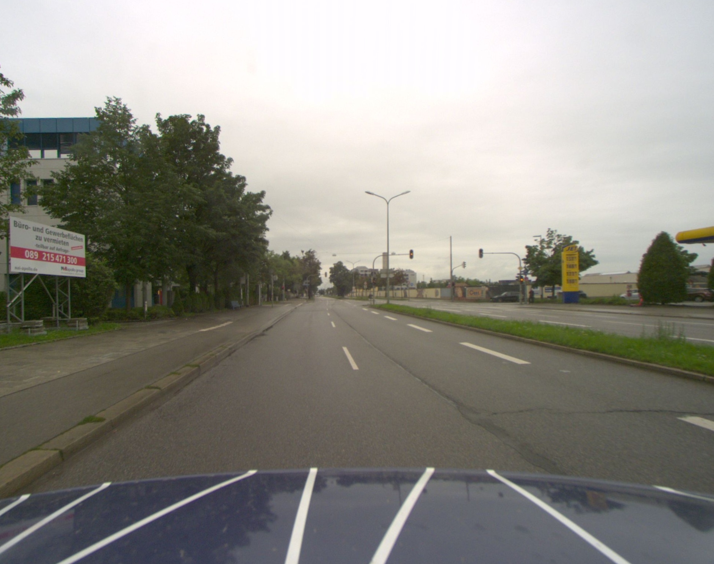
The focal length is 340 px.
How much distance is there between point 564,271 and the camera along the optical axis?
37.9 metres

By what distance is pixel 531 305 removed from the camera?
39502 mm

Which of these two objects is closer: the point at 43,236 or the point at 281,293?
the point at 43,236

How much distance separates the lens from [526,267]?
4277 centimetres

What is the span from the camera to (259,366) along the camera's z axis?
7805 millimetres

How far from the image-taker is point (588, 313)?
89.4 feet

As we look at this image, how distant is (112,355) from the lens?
315 inches

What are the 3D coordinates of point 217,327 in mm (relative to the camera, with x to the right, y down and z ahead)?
(-6900, 2206, 16092)

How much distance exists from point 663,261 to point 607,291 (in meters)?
35.4

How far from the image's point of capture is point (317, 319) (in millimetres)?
21863

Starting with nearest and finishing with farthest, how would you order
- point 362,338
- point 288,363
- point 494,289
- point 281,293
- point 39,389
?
point 39,389 → point 288,363 → point 362,338 → point 494,289 → point 281,293

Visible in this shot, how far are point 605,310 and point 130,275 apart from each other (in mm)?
33442

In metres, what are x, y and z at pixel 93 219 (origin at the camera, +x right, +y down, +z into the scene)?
(-13.42, -3.21, 16.03)

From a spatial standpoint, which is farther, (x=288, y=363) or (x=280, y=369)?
(x=288, y=363)

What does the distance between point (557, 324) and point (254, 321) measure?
15.5 metres

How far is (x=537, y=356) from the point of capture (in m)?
8.90

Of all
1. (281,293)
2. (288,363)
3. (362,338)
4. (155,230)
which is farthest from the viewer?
(281,293)

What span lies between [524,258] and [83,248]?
130ft

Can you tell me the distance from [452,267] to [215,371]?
60.6 meters

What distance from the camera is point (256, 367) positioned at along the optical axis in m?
7.66

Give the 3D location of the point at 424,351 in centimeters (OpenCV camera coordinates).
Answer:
(180, 195, 988)

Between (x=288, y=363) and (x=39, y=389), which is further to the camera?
(x=288, y=363)

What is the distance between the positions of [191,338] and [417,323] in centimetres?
1110
